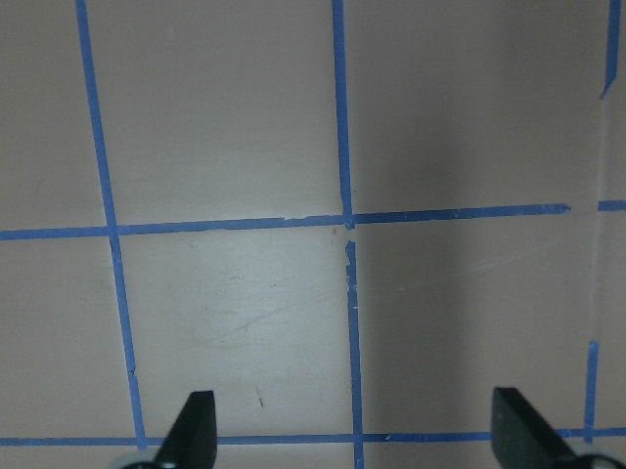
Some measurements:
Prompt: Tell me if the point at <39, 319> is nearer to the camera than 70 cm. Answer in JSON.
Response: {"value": true}

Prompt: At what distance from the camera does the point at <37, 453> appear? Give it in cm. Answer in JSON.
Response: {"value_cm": 51.2}

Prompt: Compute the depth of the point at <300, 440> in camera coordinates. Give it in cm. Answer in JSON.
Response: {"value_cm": 49.1}

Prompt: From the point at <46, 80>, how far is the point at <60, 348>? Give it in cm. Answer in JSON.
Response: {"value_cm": 27.6}

